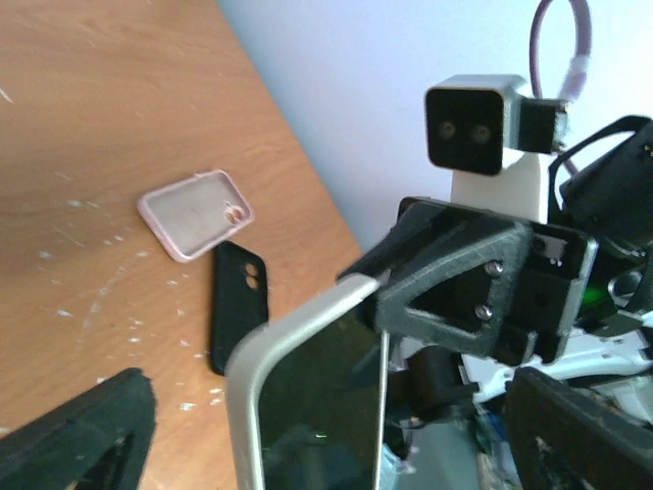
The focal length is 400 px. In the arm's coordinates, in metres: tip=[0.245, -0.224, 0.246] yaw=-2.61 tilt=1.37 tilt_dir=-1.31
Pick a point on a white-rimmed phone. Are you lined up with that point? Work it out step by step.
White-rimmed phone: at (307, 375)
Going straight down, the gripper lands at: (241, 423)
Gap right in the picture ≈ 0.018 m
Gap up in the picture ≈ 0.019 m
Picture right, in the arm's axes = (cos(yaw), sin(yaw)) = (cos(-2.61), sin(-2.61)) = (-0.862, -0.507)
Picture up, in the arm's axes = (-sin(yaw), cos(yaw)) = (0.507, -0.862)
Move = gap right × picture right + gap up × picture up = 0.018 × (-0.862, -0.507) + 0.019 × (0.507, -0.862) = (-0.006, -0.026) m
New position = tip + move = (0.245, -0.224) + (-0.006, -0.026) = (0.239, -0.250) m
Distance to move = √((-0.006)² + (-0.026)²) = 0.027 m
Lined up (within 0.02 m)? 0.027 ≥ 0.02, so no
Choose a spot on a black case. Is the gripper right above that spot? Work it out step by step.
Black case: at (239, 306)
Going straight down, the gripper lands at: (241, 423)
Gap right in the picture ≈ 0.145 m
Gap up in the picture ≈ 0.220 m
Picture right, in the arm's axes = (cos(yaw), sin(yaw)) = (cos(-2.61), sin(-2.61)) = (-0.862, -0.507)
Picture up, in the arm's axes = (-sin(yaw), cos(yaw)) = (0.507, -0.862)
Move = gap right × picture right + gap up × picture up = 0.145 × (-0.862, -0.507) + 0.220 × (0.507, -0.862) = (-0.013, -0.263) m
New position = tip + move = (0.245, -0.224) + (-0.013, -0.263) = (0.232, -0.487) m
Distance to move = √((-0.013)² + (-0.263)²) = 0.263 m
Lined up (within 0.02 m)? 0.263 ≥ 0.02, so no
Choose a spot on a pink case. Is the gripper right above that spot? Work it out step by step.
Pink case: at (198, 211)
Going straight down, the gripper lands at: (241, 423)
Gap right in the picture ≈ 0.062 m (measured parallel to the ground, though from here the point appears left of the landing spot)
Gap up in the picture ≈ 0.301 m
Picture right, in the arm's axes = (cos(yaw), sin(yaw)) = (cos(-2.61), sin(-2.61)) = (-0.862, -0.507)
Picture up, in the arm's axes = (-sin(yaw), cos(yaw)) = (0.507, -0.862)
Move = gap right × picture right + gap up × picture up = 0.062 × (-0.862, -0.507) + 0.301 × (0.507, -0.862) = (0.099, -0.291) m
New position = tip + move = (0.245, -0.224) + (0.099, -0.291) = (0.344, -0.515) m
Distance to move = √(0.099² + (-0.291)²) = 0.307 m
Lined up (within 0.02 m)? 0.307 ≥ 0.02, so no
